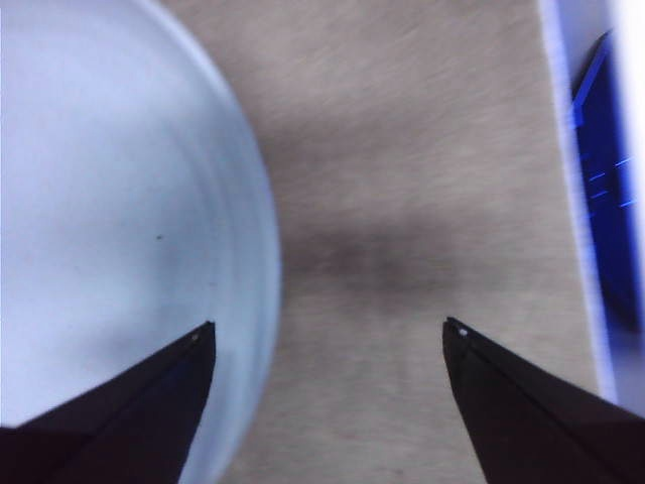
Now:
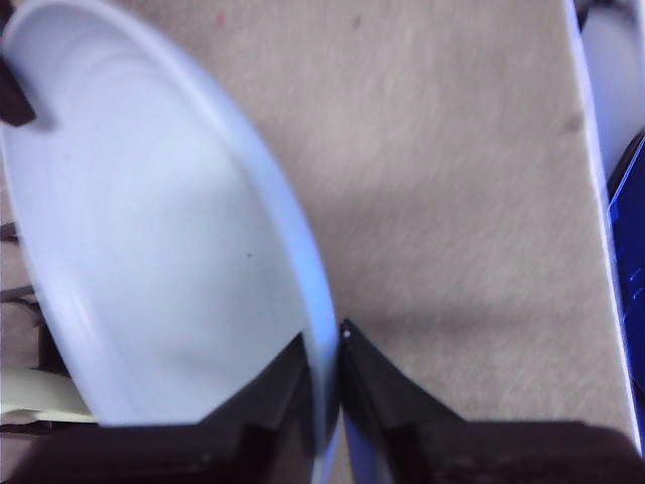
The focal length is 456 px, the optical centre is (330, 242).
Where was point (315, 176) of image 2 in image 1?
[269, 56]
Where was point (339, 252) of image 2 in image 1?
[297, 140]
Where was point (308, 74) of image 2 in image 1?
out of view
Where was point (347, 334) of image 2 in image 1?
on the gripper
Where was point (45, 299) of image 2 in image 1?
out of view
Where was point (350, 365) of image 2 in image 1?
on the gripper
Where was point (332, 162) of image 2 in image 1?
[286, 38]
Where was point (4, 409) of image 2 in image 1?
out of view
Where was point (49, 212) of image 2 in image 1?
out of view
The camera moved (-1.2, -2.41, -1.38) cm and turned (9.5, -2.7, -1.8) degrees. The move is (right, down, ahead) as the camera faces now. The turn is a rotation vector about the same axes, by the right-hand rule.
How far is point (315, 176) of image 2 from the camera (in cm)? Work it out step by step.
Match in image 1: (269, 56)
Lens distortion: small
Without the rotation = (269, 56) rotated by (-9.5, 2.7, 1.8) degrees = (298, 139)
Disparity in y = 139 - 176 = -37 px
Pixels from centre = 139 - 242 = -103 px
Depth = (focal length * move down - pixels from centre * move ahead) / disparity = (456 * (-2.41) - (-103) * (-1.38)) / (-37) = (-1098.96 - 142.14) / (-37) = -1241.1 / (-37) = 33.5 cm
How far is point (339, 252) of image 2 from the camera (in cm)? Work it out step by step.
Match in image 1: (297, 140)
Lens distortion: small
Without the rotation = (297, 140) rotated by (-9.5, 2.7, 1.8) degrees = (321, 217)
Disparity in y = 217 - 252 = -35 px
Pixels from centre = 217 - 242 = -25 px
Depth = (focal length * move down - pixels from centre * move ahead) / disparity = (456 * (-2.41) - (-25) * (-1.38)) / (-35) = (-1098.96 - 34.5) / (-35) = -1133.46 / (-35) = 32.4 cm
